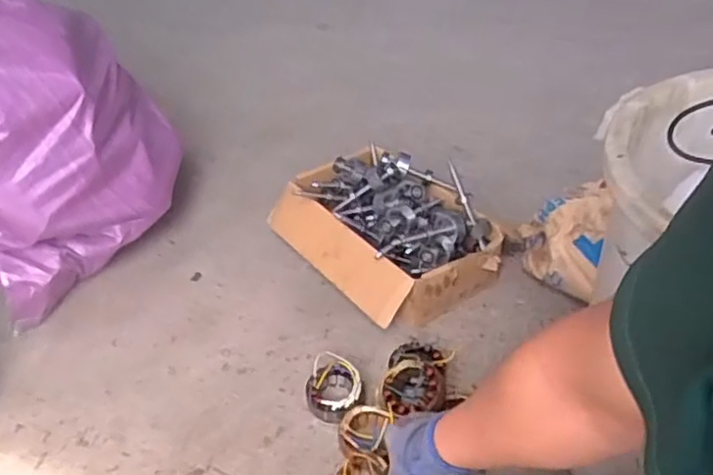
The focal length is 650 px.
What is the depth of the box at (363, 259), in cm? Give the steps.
Opposite edges: (314, 167), (462, 302)
True size: about 35.8 cm
Apparent size = sqrt((462 - 314)^2 + (302 - 167)^2) = 200 px
Depth = focal length * true size / apparent size = 650 * 35.8 / 200 = 116.3 cm
